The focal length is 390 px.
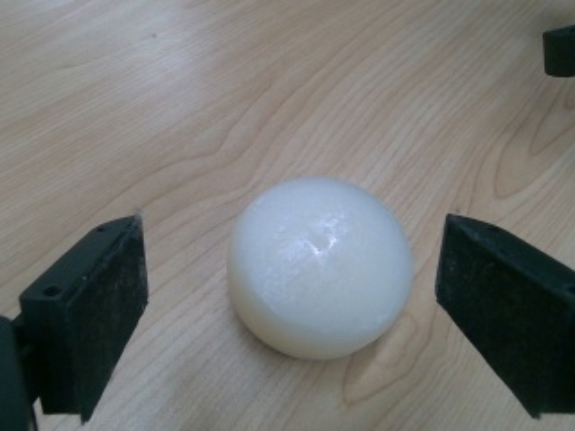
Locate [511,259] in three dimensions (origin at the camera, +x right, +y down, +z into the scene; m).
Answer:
(0.043, 0.009, 0.079)

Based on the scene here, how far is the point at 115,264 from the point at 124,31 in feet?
0.70

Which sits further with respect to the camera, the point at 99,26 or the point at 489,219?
the point at 99,26

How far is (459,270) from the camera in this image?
0.309ft

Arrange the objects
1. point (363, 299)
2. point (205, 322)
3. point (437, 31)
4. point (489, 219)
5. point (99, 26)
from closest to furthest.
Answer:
point (363, 299)
point (205, 322)
point (489, 219)
point (99, 26)
point (437, 31)

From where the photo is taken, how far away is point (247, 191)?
0.19m

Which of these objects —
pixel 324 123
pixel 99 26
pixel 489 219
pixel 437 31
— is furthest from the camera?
pixel 437 31

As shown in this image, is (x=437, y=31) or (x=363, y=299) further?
(x=437, y=31)

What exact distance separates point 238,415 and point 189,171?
0.11 m

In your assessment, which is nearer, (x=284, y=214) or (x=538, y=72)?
(x=284, y=214)

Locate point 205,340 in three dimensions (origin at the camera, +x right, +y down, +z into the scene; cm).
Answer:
(-3.2, 4.8, 14.9)

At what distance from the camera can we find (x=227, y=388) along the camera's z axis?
5.56 inches

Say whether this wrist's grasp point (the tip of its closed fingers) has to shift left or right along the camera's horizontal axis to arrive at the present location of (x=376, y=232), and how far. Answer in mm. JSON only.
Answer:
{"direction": "right", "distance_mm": 31}

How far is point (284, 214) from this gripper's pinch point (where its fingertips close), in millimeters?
25

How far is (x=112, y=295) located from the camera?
0.251ft

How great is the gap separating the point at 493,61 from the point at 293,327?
8.85 inches

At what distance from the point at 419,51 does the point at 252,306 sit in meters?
0.21

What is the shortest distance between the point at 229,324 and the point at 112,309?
0.266 ft

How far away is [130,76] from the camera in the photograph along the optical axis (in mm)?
218

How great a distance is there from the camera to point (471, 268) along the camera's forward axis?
0.09 metres

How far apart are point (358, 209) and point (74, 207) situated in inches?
4.98

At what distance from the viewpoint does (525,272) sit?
76mm

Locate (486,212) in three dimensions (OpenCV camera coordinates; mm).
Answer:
(94, -1, 194)

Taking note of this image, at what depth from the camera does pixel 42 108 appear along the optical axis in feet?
0.65

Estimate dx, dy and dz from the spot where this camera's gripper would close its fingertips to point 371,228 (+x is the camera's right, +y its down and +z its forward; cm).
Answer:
(3.0, -0.3, 2.5)

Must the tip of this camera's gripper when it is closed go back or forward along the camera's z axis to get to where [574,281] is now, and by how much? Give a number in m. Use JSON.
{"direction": "back", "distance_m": 0.042}

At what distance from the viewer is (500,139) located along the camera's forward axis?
8.68 inches
